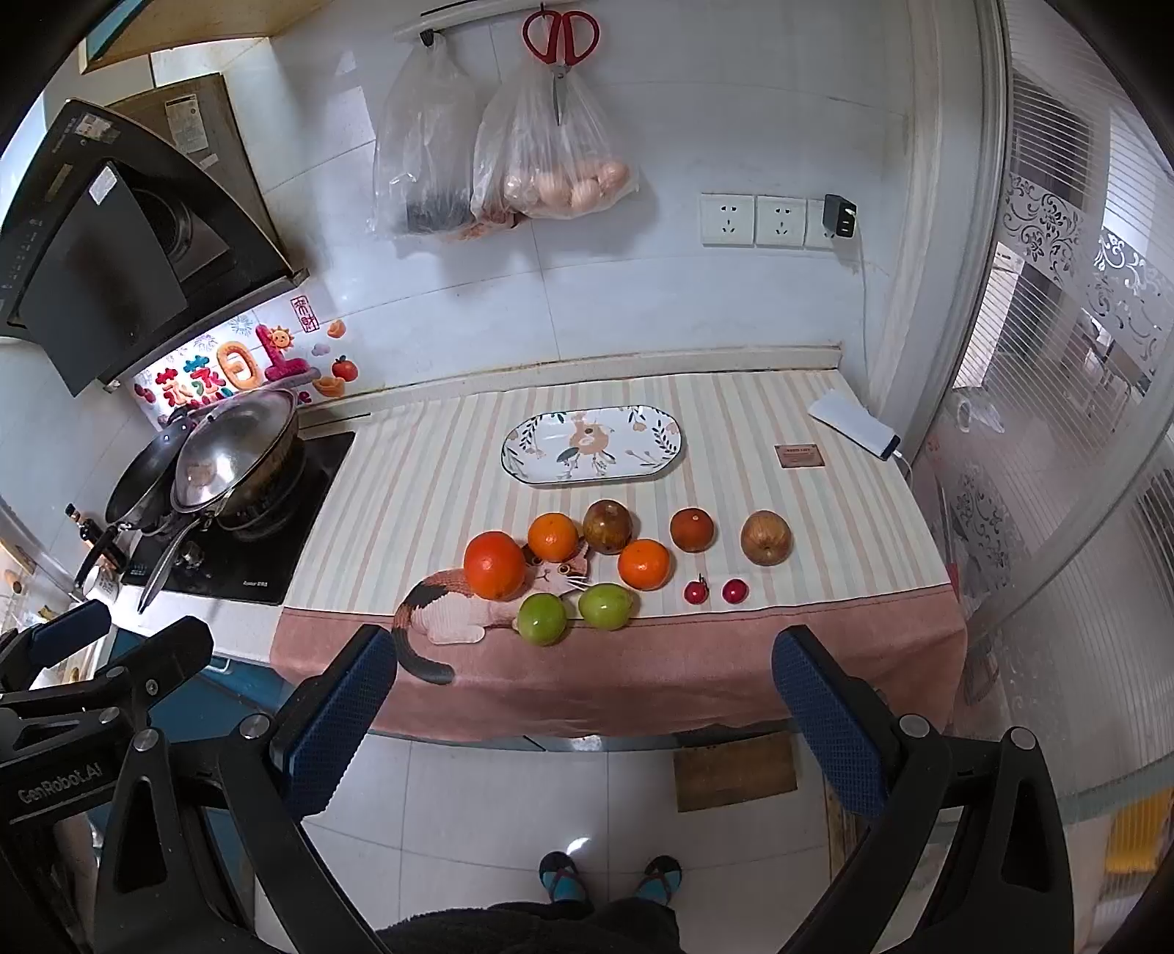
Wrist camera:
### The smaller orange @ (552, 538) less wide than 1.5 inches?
No.

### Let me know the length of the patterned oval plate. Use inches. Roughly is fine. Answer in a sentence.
I make the patterned oval plate about 11 inches.

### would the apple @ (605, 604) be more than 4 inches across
No.

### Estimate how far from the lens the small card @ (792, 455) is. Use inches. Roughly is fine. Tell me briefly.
26 inches from the camera.

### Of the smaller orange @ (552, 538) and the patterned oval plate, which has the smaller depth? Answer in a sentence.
I'd say the smaller orange.

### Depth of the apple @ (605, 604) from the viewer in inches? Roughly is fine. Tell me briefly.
About 20 inches.

